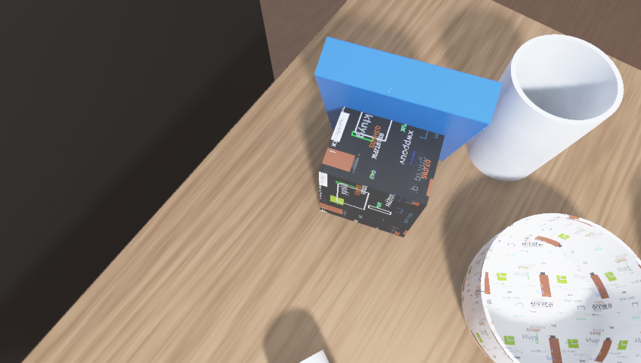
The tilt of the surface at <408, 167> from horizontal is 0°.
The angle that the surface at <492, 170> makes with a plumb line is 3°.
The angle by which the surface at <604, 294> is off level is 80°.
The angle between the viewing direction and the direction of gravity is 22°.
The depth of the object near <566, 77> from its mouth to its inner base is 10.6 cm.
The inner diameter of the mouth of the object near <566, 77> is 7.2 cm.
